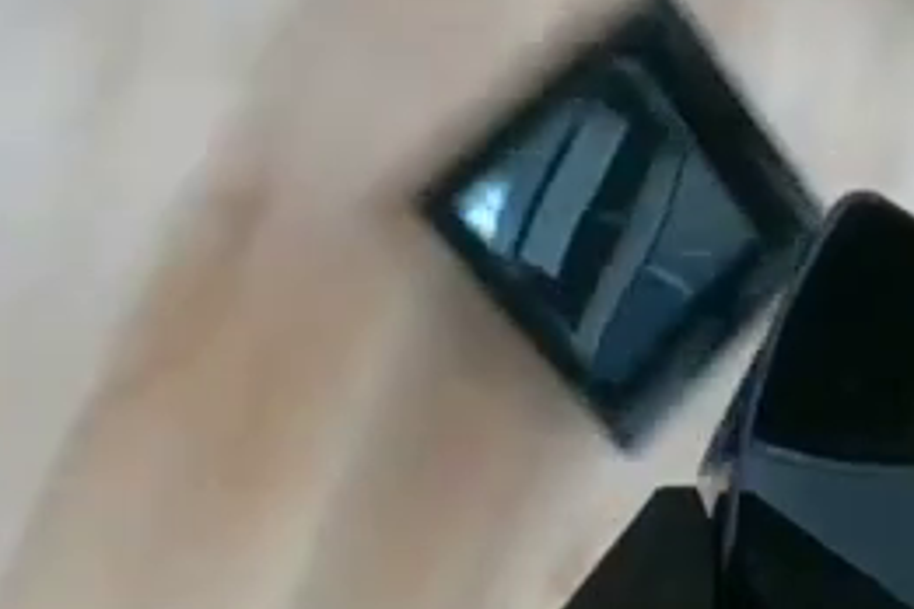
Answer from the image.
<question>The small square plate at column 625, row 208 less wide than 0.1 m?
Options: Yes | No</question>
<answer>Yes</answer>
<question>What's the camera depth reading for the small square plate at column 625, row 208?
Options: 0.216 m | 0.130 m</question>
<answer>0.216 m</answer>
